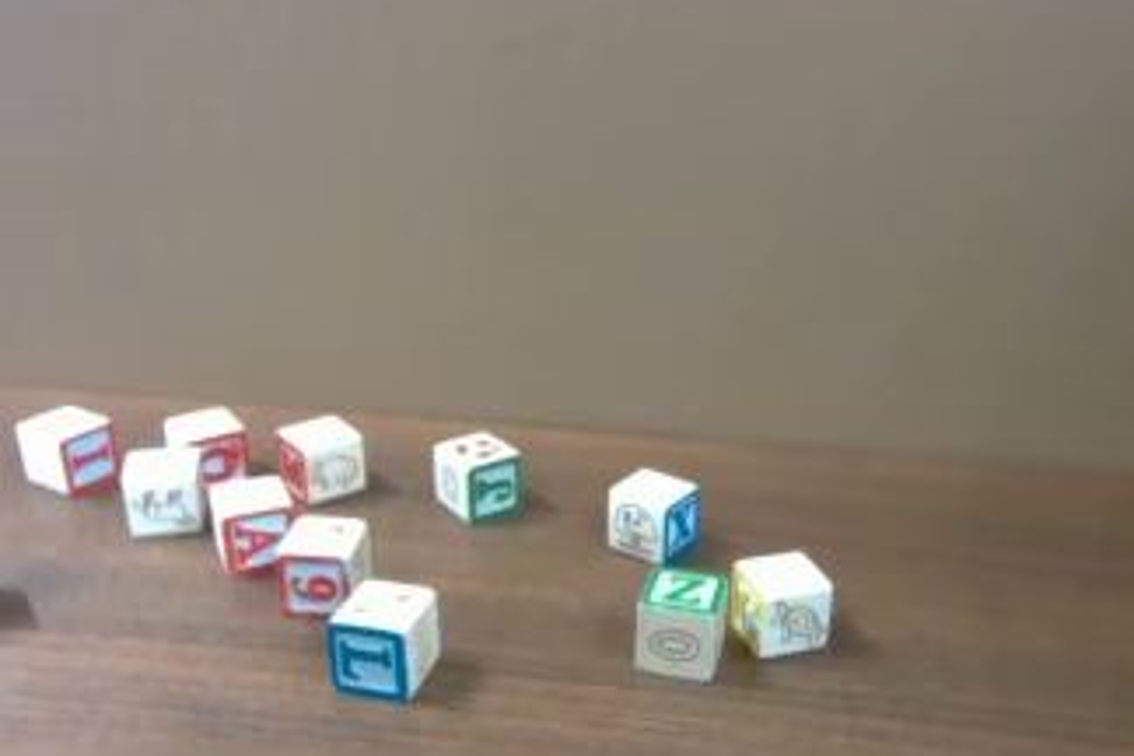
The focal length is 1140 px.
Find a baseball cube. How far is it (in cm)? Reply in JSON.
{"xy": [71, 453], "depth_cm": 53.5}
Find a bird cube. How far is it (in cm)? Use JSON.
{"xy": [383, 638], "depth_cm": 40.4}
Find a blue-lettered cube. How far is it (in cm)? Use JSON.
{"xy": [652, 498], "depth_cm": 50.9}
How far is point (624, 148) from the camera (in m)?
0.579
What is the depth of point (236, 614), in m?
0.458
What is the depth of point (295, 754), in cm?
38.4
